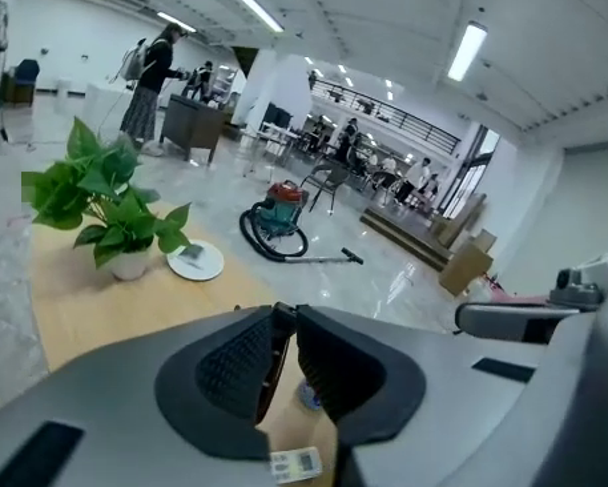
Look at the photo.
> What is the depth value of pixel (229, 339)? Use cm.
about 7.5 cm
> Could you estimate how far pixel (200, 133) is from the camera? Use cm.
about 203.6 cm
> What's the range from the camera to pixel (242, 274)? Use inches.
about 21.9 in
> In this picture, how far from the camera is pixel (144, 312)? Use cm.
about 32.7 cm
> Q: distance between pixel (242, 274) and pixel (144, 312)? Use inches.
about 10.7 in
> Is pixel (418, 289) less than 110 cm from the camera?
no
